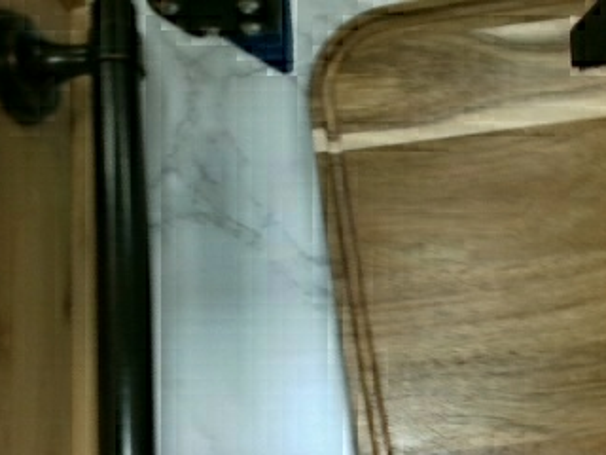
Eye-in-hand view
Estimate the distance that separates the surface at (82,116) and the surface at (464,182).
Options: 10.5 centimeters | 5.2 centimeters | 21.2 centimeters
21.2 centimeters
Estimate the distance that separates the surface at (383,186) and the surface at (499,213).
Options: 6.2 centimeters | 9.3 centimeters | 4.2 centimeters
6.2 centimeters
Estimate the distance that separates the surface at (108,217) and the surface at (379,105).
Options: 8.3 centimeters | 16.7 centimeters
16.7 centimeters
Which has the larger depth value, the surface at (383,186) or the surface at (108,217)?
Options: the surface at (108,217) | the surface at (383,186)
the surface at (383,186)
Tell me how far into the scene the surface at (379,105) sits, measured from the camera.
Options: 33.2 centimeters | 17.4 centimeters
33.2 centimeters
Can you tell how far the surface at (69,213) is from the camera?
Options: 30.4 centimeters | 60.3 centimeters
30.4 centimeters
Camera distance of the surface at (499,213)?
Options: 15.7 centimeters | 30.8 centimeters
30.8 centimeters
